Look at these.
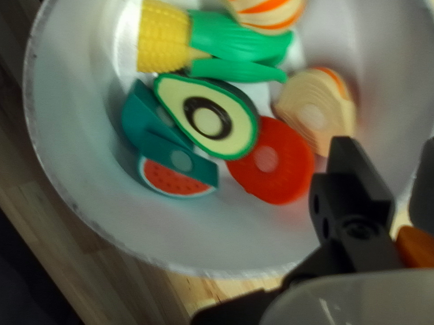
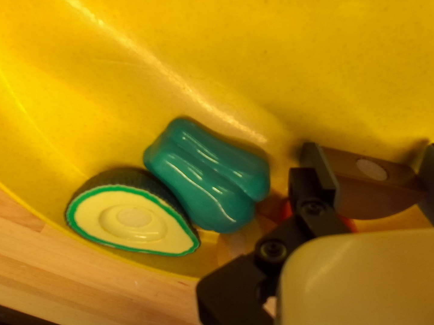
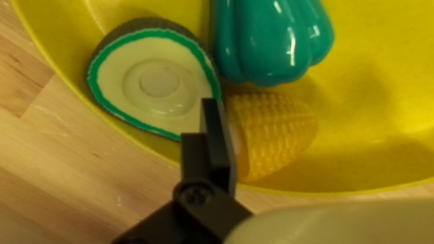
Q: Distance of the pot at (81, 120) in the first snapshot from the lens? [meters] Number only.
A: 0.253
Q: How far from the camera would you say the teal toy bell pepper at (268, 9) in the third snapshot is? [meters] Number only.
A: 0.147
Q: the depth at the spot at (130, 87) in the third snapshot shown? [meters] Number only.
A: 0.162
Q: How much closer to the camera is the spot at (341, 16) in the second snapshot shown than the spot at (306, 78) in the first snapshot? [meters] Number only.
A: 0.142
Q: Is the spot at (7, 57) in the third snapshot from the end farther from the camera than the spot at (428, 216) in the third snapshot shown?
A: yes
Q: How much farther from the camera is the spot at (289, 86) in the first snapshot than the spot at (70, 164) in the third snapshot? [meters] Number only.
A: 0.049
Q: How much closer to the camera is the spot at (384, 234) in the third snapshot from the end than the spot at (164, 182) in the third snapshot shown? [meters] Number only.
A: 0.112
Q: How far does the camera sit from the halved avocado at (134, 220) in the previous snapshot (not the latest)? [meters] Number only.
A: 0.153
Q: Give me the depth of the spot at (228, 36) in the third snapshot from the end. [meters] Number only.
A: 0.241
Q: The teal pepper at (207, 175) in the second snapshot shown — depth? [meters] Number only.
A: 0.139
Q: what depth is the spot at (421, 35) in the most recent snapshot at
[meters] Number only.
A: 0.181
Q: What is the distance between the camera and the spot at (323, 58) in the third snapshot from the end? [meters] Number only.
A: 0.270
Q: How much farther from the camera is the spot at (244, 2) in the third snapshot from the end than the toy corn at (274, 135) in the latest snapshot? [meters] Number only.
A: 0.057
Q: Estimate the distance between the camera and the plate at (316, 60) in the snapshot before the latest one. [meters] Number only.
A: 0.127
